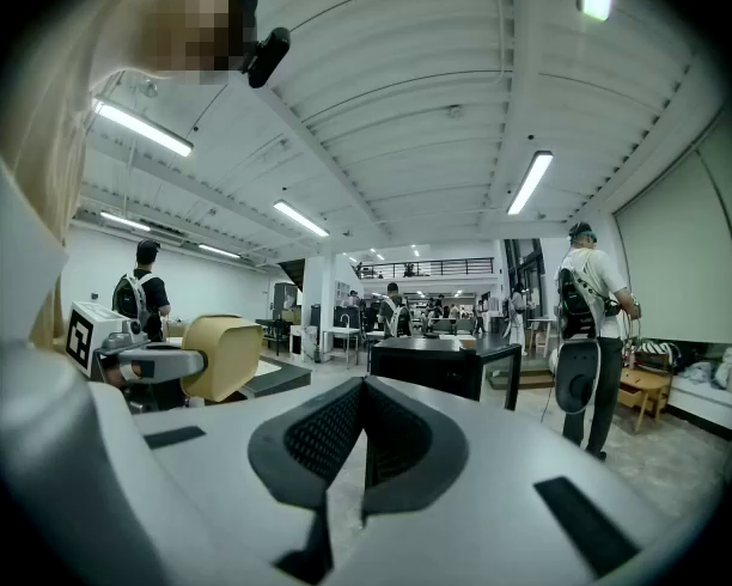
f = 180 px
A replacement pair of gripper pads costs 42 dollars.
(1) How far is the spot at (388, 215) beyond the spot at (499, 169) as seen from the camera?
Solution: approximately 1.49 m
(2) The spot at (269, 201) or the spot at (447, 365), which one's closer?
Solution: the spot at (447, 365)
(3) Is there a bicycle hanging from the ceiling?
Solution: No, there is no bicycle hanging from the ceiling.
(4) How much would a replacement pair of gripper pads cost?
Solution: A replacement pair of gripper pads would cost 42 dollars.
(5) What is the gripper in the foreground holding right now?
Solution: Nothing, its jaws are empty
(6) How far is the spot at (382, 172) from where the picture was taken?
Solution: approximately 1.95 m
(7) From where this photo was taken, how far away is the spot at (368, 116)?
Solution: approximately 1.20 m
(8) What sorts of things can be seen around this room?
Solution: People with backpacks, tables, ceiling lights, a balcony railing, a robot gripper
